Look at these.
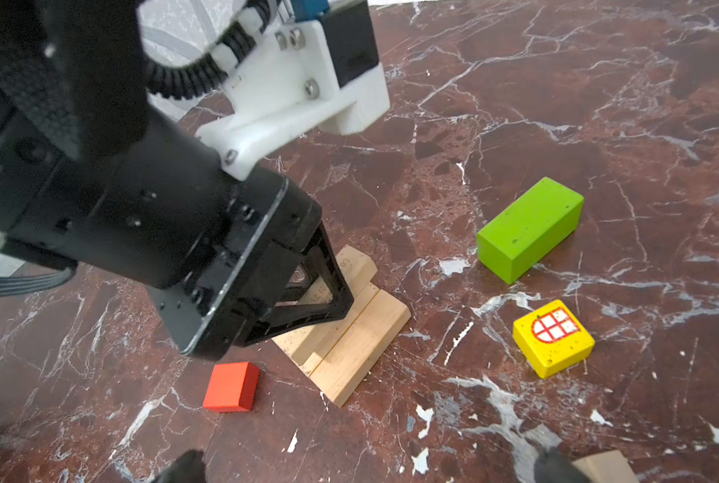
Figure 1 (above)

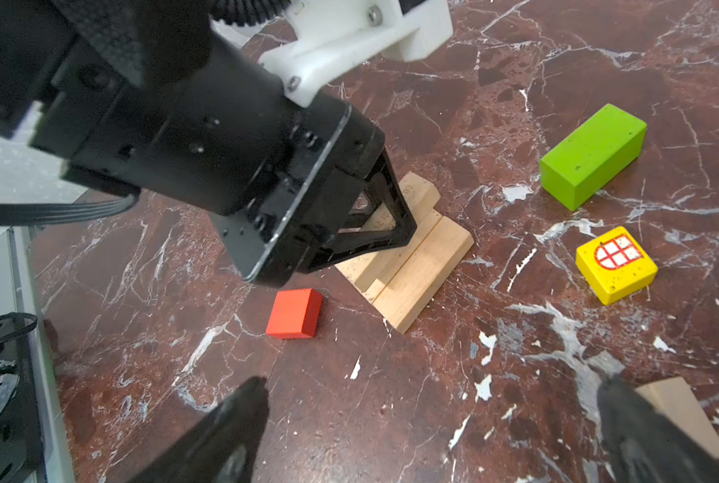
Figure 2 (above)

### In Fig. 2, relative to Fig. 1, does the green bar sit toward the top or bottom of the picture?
top

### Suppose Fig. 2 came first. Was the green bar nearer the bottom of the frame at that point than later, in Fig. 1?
no

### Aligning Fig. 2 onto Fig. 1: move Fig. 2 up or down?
down

